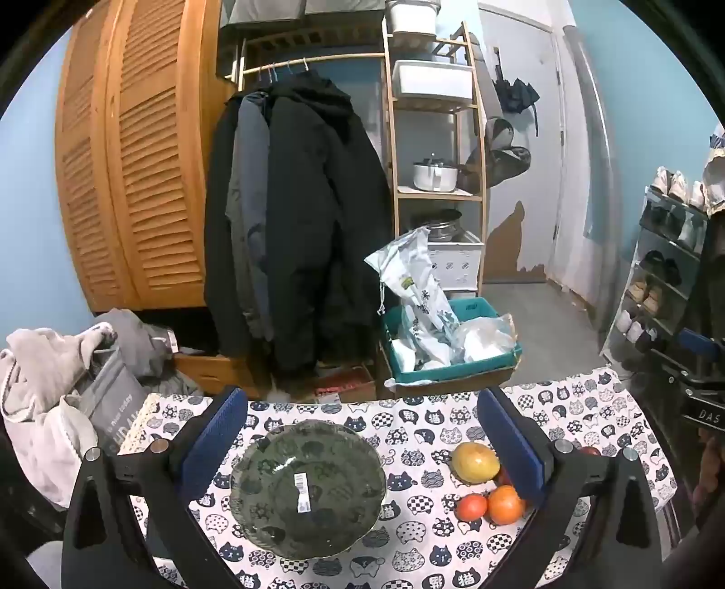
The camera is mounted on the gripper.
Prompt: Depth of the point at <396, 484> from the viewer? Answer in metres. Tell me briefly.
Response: Along the camera's viewing axis, the point at <396, 484> is 0.359 m out.

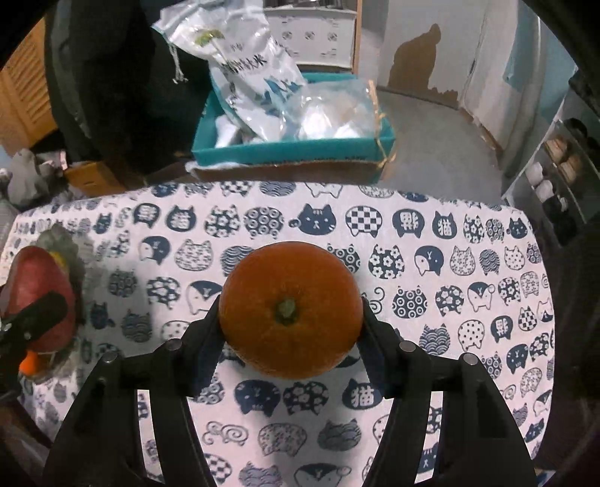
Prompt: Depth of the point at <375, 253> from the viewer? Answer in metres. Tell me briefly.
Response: Along the camera's viewing axis, the point at <375, 253> is 0.230 m out.

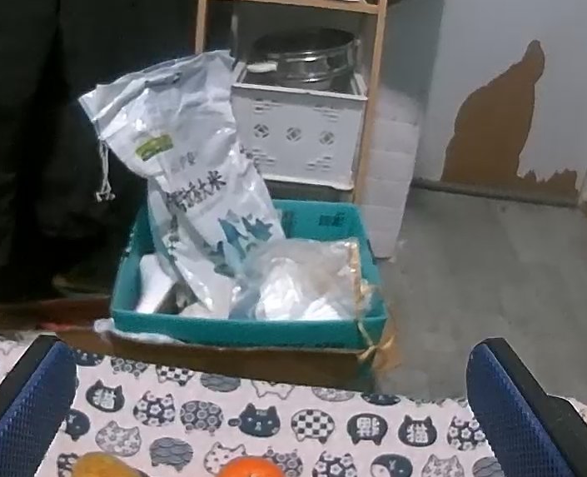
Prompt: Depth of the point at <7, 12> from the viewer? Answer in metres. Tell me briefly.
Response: Along the camera's viewing axis, the point at <7, 12> is 0.548 m out.

